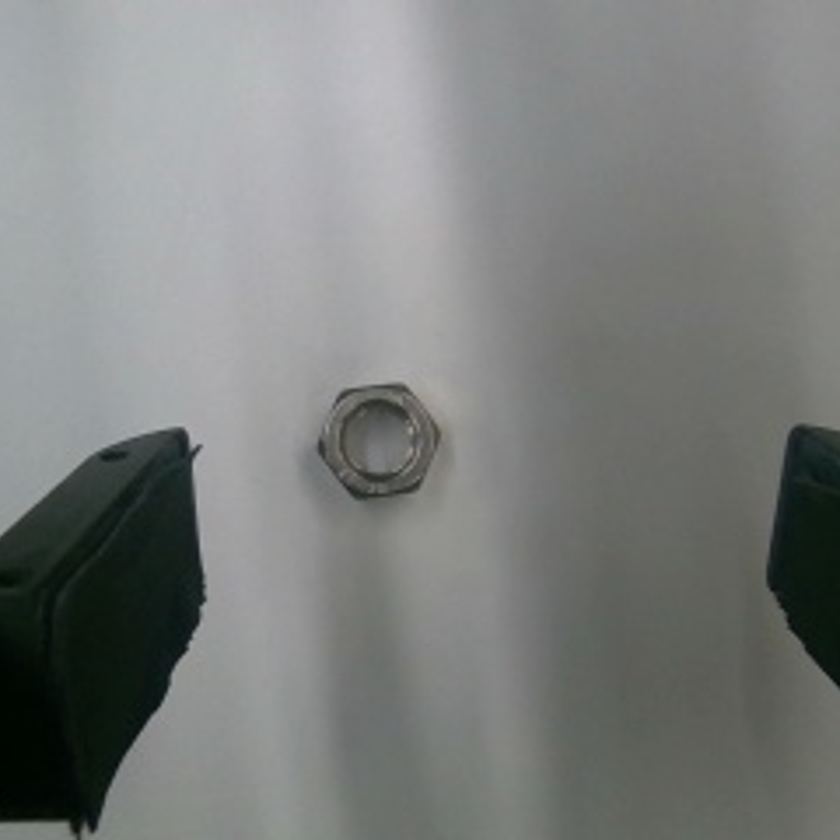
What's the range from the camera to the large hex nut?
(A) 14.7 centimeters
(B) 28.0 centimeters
(A) 14.7 centimeters
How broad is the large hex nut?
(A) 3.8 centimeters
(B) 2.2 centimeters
(B) 2.2 centimeters
